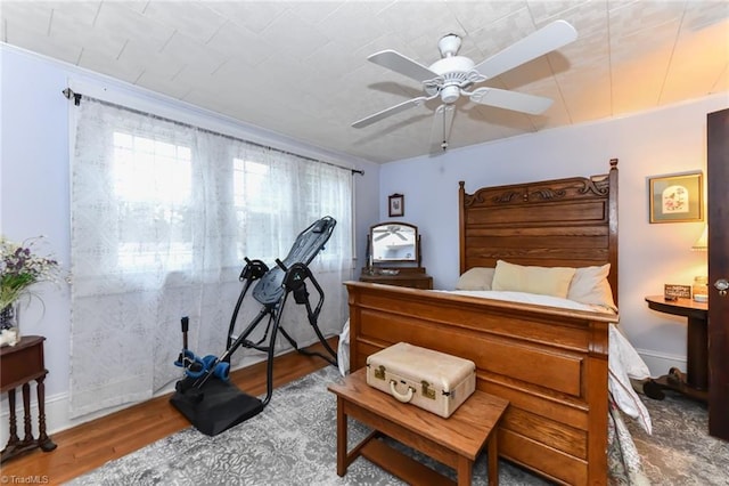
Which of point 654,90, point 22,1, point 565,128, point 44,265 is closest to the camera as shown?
point 22,1

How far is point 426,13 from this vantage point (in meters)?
1.59

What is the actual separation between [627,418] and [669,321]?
48.4 inches

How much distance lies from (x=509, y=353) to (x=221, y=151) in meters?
2.85

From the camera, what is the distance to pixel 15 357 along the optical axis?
1754 millimetres

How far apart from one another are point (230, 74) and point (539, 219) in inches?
125

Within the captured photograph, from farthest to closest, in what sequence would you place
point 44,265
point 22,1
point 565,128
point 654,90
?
point 565,128
point 654,90
point 44,265
point 22,1

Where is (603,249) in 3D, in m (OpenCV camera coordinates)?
(2.27, 0.06, 2.90)

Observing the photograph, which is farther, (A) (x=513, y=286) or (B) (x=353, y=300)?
(A) (x=513, y=286)

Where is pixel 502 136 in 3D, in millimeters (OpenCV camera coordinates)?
(1603, -1233, 3523)

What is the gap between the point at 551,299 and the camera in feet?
7.64

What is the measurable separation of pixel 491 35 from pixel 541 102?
504 millimetres

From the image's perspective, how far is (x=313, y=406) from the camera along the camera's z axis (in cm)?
237

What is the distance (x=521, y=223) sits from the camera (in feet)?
11.0

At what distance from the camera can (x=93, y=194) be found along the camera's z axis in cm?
217

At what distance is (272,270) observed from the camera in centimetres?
285

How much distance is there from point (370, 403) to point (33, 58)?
9.84 ft

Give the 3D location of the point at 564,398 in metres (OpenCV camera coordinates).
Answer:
(0.96, 0.74, 1.46)

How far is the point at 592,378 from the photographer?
1.37 meters

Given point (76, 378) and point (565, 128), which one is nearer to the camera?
point (76, 378)

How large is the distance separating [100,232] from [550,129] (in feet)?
14.0

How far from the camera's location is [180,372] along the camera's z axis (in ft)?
8.61

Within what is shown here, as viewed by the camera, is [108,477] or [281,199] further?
[281,199]
